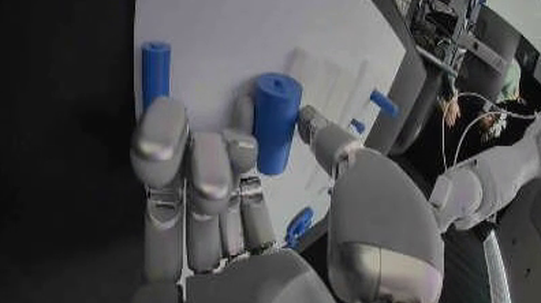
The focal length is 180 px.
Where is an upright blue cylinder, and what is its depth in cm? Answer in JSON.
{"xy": [276, 120], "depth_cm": 12.6}
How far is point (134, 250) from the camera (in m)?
0.14
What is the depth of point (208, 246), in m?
0.09
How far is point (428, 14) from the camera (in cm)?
88.7
